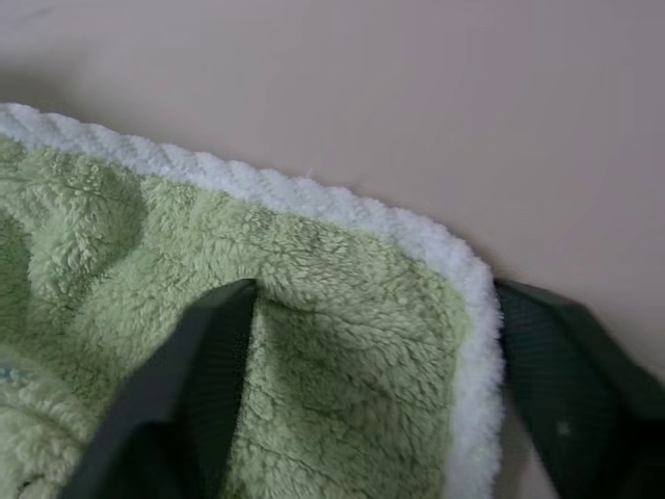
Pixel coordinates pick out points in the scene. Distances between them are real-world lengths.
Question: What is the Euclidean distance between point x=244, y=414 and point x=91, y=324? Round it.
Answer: 2 inches.

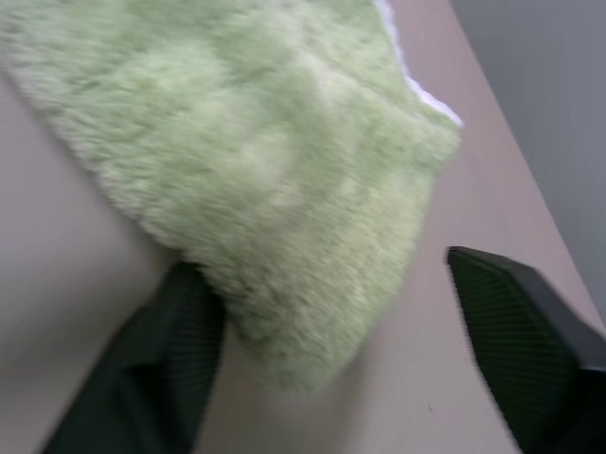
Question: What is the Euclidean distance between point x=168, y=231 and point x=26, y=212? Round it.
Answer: 1 inch.

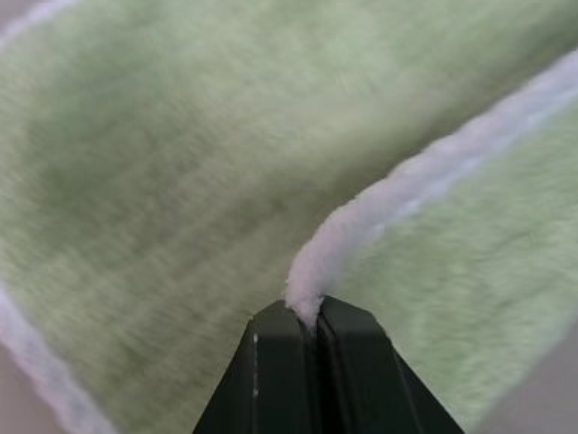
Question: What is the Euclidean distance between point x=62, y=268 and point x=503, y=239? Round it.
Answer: 3 inches.

